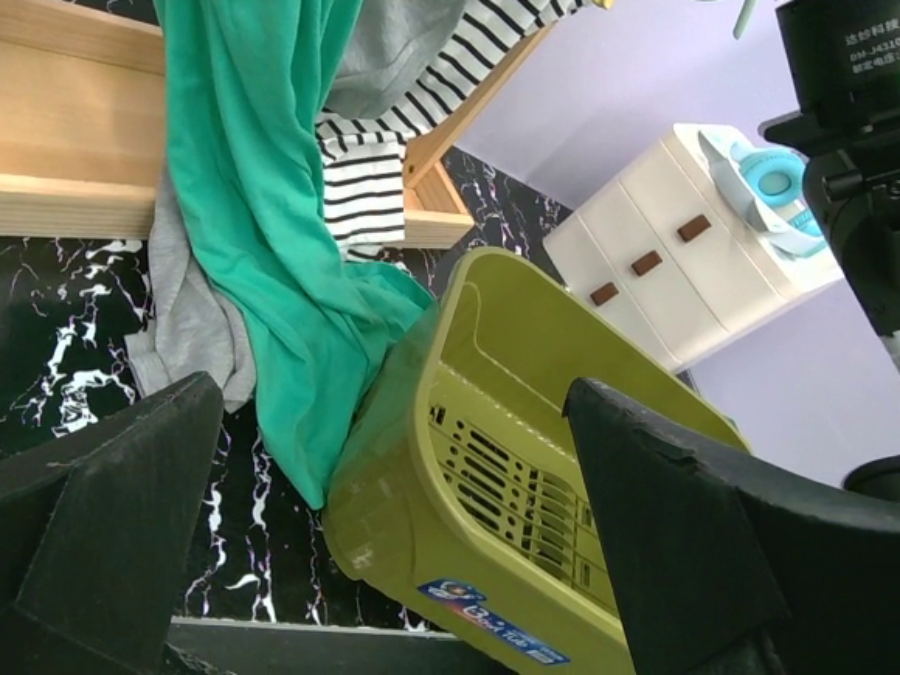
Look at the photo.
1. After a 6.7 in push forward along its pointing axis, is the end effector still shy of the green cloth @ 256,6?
yes
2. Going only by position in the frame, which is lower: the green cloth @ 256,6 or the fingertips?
the fingertips
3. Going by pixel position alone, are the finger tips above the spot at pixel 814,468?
yes
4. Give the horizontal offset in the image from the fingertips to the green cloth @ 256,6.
92 mm to the left
